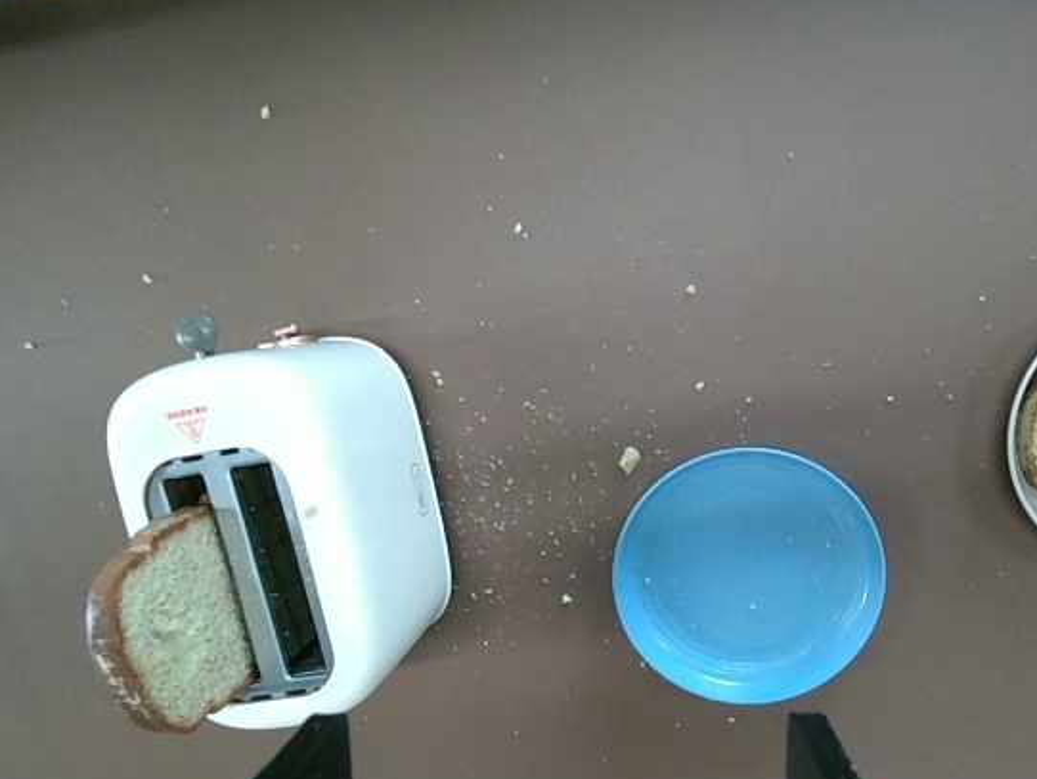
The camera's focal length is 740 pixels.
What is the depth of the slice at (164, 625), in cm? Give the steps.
Physical size ≈ 10.8 cm
Endpoints: (138, 533), (194, 728)
Size in pixels = √((194 − 138)² + (728 − 533)²) = 203 px
Distance = focal length × physical size / size in pixels = 740 × 10.8 / 203 = 39.4 cm
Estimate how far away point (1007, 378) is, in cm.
52.3
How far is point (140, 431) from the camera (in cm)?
40.6
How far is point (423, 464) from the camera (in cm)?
54.6
